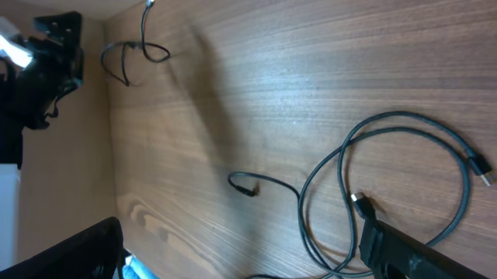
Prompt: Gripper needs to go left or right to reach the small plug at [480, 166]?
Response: right

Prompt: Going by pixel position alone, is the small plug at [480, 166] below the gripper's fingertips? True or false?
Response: false

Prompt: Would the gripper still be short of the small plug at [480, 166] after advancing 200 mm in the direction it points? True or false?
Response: false

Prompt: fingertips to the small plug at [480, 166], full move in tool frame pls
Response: right 238 mm; down 60 mm; forward 150 mm

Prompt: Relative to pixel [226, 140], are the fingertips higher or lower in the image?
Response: lower

